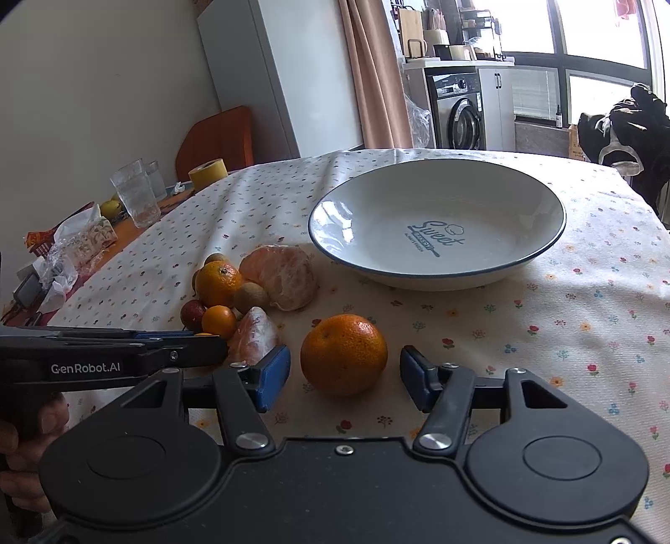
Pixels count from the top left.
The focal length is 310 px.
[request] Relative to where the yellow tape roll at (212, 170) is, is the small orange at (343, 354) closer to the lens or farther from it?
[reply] closer
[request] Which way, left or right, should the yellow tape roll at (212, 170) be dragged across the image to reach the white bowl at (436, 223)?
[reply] right
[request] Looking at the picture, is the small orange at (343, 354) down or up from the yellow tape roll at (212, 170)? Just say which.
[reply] down
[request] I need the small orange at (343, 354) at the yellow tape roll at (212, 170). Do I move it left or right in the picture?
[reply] left
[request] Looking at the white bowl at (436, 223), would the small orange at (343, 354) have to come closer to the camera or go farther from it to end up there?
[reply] farther
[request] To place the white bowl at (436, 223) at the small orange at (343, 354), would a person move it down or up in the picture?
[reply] down
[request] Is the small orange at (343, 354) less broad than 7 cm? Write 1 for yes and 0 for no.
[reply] 1
